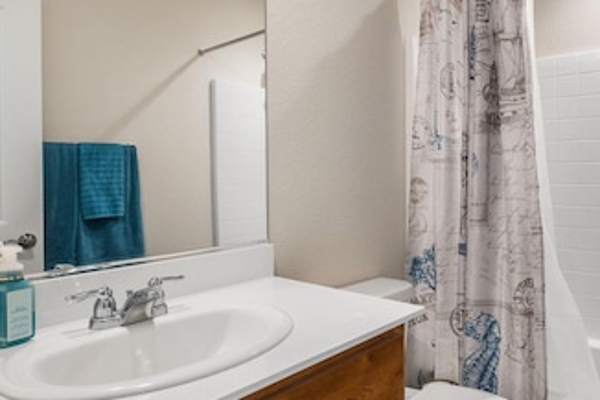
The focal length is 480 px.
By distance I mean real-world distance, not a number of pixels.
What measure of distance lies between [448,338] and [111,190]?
46.5 inches

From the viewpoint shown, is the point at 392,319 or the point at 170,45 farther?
the point at 170,45

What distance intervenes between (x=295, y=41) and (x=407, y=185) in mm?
765

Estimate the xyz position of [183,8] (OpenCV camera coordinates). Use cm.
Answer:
(-29, -50, 133)

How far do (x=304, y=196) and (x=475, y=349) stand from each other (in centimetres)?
82

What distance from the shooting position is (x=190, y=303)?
1253 millimetres

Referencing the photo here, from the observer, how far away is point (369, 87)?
5.83 feet

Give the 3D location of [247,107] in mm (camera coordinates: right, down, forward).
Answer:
(-135, -266, 1432)

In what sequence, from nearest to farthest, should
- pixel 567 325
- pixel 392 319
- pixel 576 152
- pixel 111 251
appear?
pixel 392 319 < pixel 111 251 < pixel 567 325 < pixel 576 152

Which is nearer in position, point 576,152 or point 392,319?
point 392,319

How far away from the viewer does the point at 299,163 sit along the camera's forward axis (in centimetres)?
156

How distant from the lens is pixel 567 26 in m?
2.20

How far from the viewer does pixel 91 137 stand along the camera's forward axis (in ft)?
3.95

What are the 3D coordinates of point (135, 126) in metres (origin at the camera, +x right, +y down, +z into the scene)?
(-0.38, -0.18, 1.26)

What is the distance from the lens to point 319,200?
162cm

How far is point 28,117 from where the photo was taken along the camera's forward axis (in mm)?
1122

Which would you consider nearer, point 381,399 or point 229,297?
point 381,399

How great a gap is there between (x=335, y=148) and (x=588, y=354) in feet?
3.79

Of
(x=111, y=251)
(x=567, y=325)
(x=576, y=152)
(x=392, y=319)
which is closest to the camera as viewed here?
(x=392, y=319)

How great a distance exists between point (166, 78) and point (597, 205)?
1.94 m

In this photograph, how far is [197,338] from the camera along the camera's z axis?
116 cm

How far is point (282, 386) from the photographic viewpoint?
84 cm

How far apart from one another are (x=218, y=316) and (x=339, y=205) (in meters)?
0.66
